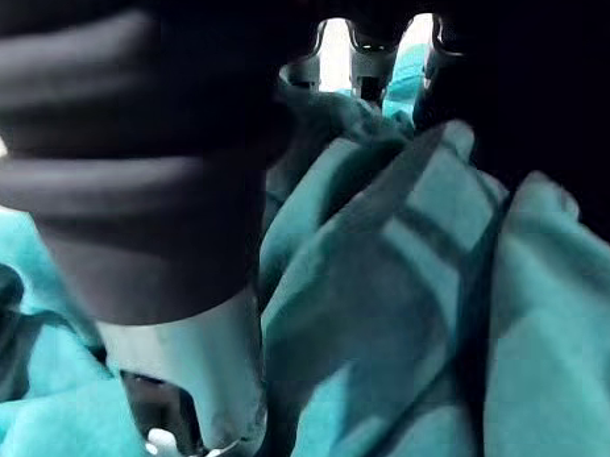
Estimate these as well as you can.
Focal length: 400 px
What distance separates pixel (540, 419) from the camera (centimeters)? Close to 7.5 centimeters.
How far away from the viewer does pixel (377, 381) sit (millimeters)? 79 millimeters or so.
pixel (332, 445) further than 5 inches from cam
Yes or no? no
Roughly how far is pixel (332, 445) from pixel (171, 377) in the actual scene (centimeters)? Looks like 3.3 centimeters.
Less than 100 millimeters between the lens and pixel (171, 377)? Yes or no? yes
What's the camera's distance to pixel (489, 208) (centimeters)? Roughly 9.2 centimeters from the viewpoint.
